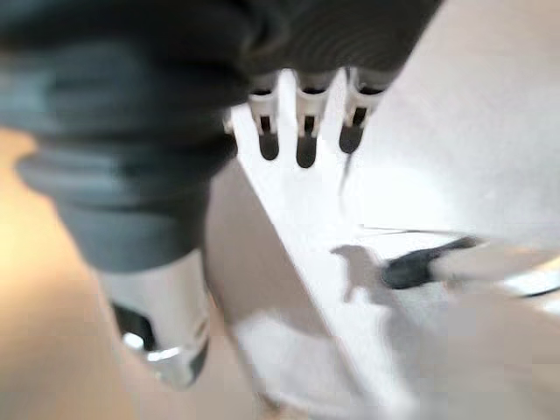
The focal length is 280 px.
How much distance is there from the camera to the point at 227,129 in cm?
6.4

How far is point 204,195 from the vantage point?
0.07 metres

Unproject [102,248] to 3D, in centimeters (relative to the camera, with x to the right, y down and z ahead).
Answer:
(-3.7, 0.6, 6.2)

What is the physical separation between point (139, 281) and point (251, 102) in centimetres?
10.3

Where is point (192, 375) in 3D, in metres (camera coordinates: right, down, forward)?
(-0.024, 0.050, 0.090)

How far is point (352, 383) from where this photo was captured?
558 mm

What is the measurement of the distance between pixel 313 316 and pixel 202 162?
591 millimetres

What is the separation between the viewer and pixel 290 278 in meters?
0.62

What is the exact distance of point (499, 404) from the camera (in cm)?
19.4

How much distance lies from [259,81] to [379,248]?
0.53m

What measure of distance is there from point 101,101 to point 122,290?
45 mm

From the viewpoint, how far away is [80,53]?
40mm

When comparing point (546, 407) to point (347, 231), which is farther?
point (347, 231)

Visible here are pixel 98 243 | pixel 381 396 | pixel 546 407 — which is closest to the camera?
pixel 98 243

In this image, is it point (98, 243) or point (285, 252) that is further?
point (285, 252)

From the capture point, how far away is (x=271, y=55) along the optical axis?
0.205 feet

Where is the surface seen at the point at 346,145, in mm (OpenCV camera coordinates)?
(50, -49, 175)

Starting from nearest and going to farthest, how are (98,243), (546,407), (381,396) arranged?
(98,243) → (546,407) → (381,396)

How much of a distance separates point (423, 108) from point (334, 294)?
42.5cm

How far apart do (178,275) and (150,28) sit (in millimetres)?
52

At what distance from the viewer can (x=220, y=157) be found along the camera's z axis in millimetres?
62

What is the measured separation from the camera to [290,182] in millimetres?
649

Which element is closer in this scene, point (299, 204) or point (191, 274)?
point (191, 274)
